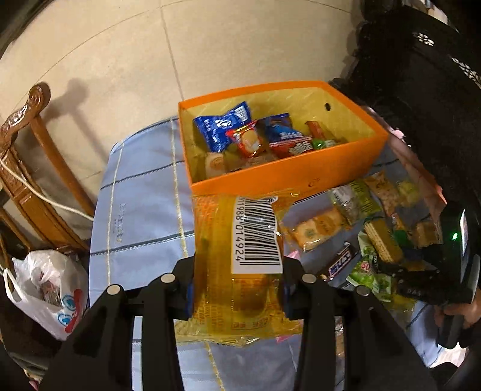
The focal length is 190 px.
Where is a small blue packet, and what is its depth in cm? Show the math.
Position in the image: (212, 127)
Edge pixels: (203, 136), (251, 120)
Size in pixels = sqrt((251 - 203)^2 + (136 - 120)^2) = 51 px
Real size ≈ 9.9 cm
Distance = focal length * real size / size in pixels = 190 * 9.9 / 51 = 36.9 cm
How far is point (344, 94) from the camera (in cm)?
37.4
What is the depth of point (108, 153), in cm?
46.2
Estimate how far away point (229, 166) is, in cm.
33.6
